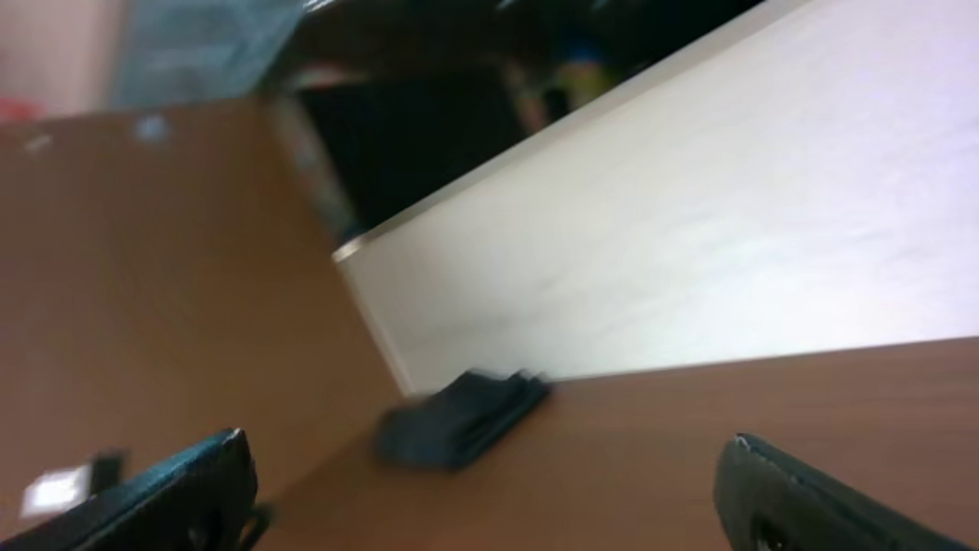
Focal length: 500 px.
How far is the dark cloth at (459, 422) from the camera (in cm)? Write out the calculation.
True size ≈ 28.8 cm
Endpoints: (386, 460), (540, 381)
Size in pixels = sqrt((540 - 386)^2 + (460 - 381)^2) = 173 px
Distance from the camera = focal length * true size / size in pixels = 500 * 28.8 / 173 = 83.2 cm
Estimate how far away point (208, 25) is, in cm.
95.6
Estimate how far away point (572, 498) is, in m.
0.530
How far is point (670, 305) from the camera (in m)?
0.680
